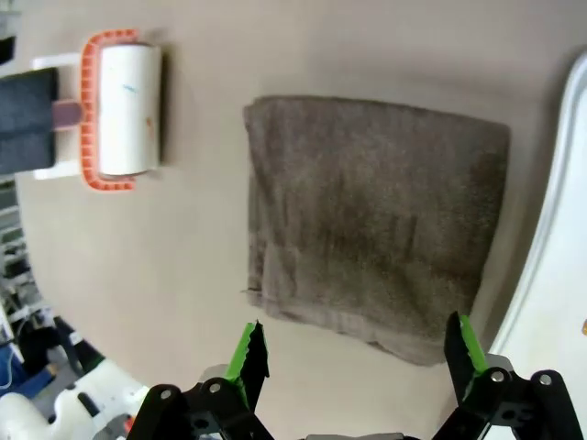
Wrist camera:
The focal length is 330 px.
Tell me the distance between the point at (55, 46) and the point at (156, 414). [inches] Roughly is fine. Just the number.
19

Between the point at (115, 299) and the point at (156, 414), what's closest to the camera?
point at (156, 414)

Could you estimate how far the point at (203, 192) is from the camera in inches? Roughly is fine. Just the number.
10

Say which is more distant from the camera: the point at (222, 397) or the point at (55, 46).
point at (55, 46)

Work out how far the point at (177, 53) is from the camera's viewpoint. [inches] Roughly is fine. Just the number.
9

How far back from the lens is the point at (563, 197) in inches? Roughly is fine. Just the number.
6

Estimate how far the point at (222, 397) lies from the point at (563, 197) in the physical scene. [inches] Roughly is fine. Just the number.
8

